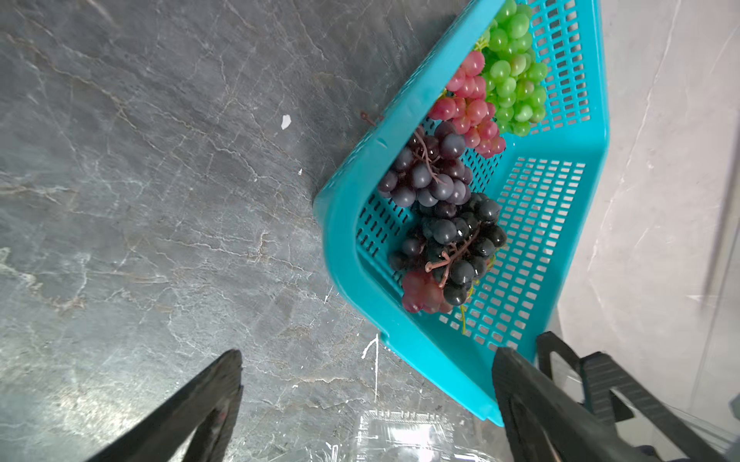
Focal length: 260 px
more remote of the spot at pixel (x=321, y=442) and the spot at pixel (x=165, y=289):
the spot at pixel (x=321, y=442)
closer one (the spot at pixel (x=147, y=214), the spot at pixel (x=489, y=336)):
the spot at pixel (x=147, y=214)
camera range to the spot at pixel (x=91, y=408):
138 mm
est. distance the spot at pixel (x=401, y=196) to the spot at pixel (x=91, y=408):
213 mm
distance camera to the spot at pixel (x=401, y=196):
195 mm
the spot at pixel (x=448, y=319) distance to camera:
279 mm
